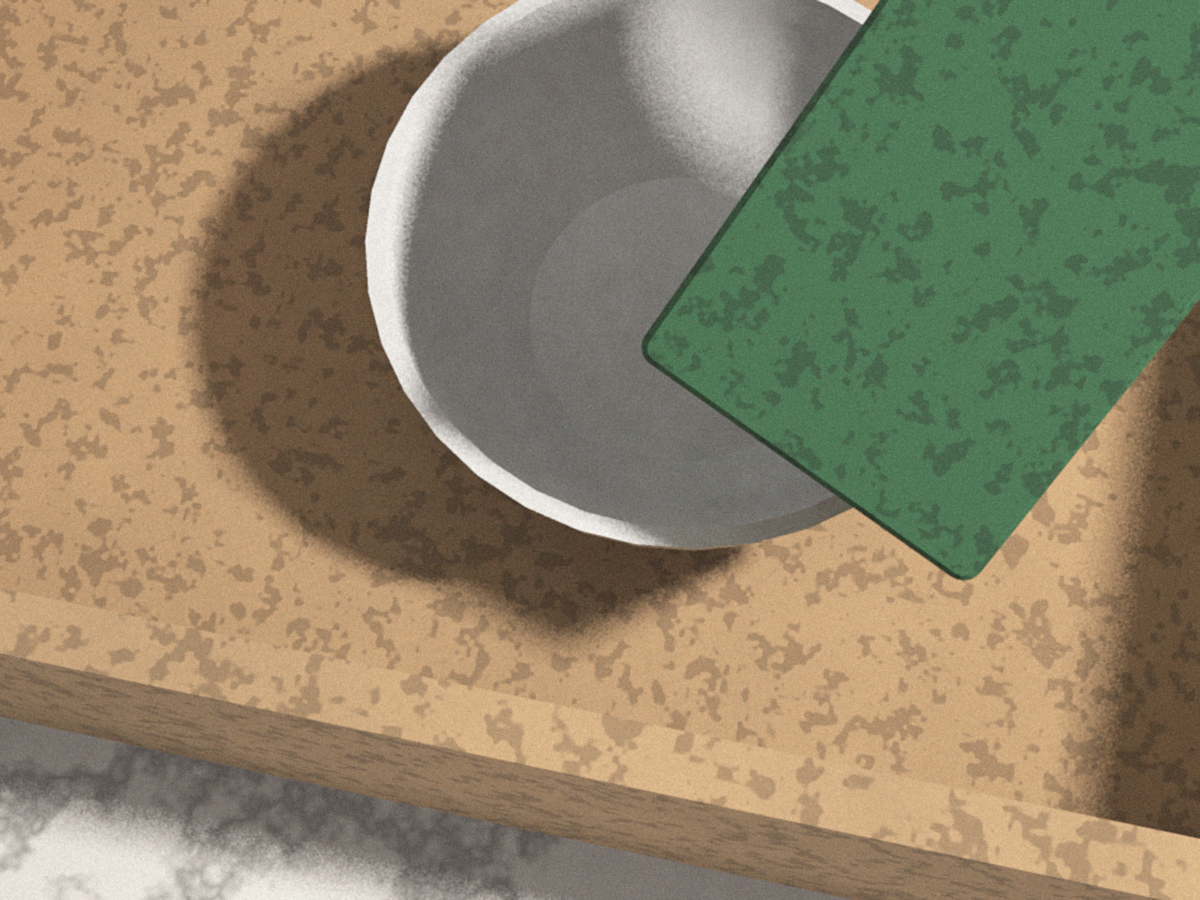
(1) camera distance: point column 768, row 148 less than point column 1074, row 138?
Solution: No.
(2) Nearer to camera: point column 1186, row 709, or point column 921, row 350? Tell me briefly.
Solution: Point column 921, row 350, by the look of it.
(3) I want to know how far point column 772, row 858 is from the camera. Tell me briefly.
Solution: Roughly 0.272m.
